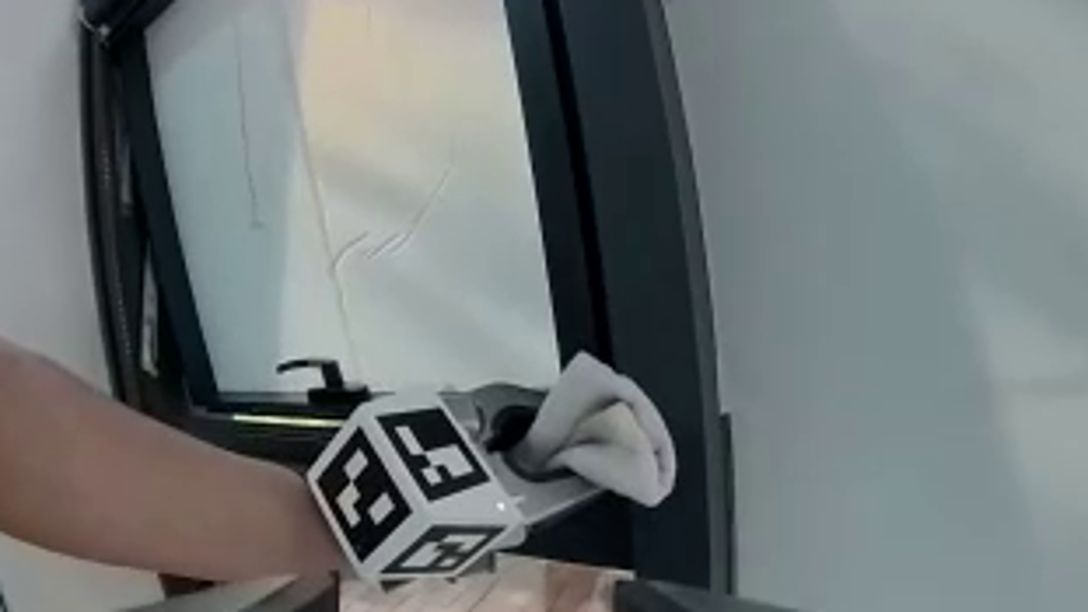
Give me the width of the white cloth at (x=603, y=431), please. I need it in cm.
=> Around 6.6 cm, I'd say.
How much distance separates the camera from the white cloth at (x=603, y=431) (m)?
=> It's 0.323 m away.
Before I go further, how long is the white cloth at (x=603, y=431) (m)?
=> Estimated 0.097 m.
